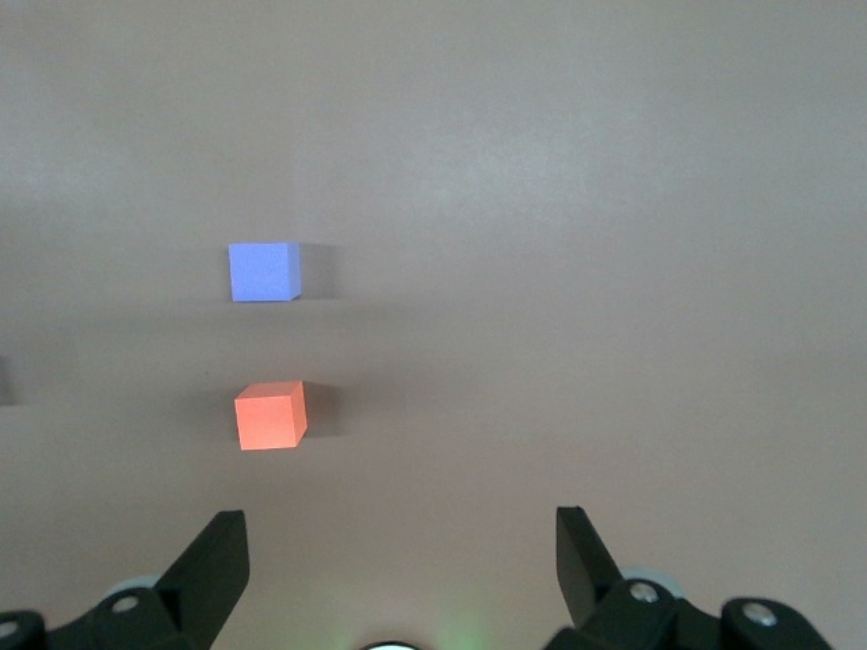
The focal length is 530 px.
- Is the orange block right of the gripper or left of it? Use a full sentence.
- Measured against the claw, the orange block lies left.
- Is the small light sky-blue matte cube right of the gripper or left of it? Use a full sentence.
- Measured against the claw, the small light sky-blue matte cube lies left.
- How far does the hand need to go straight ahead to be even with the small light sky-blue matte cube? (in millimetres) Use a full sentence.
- The approach-axis offset between the TCP and the small light sky-blue matte cube is 392mm.
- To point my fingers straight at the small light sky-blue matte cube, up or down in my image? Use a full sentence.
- In the camera picture, the vertical way to aim at the small light sky-blue matte cube is up.
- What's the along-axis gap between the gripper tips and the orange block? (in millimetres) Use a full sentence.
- Looking down the gripper's axis, the fingertips are behind the orange block by 404mm.
